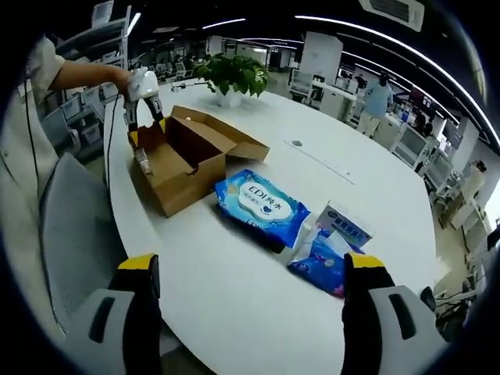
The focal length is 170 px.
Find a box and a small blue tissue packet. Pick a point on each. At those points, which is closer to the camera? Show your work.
Box: at (186, 148), depth ≈ 42.9 cm
Small blue tissue packet: at (248, 198), depth ≈ 30.7 cm
Compare the depths: 30.7 < 42.9
Closer to the camera: small blue tissue packet
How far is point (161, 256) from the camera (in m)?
0.240
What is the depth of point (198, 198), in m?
0.338
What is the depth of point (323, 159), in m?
0.516
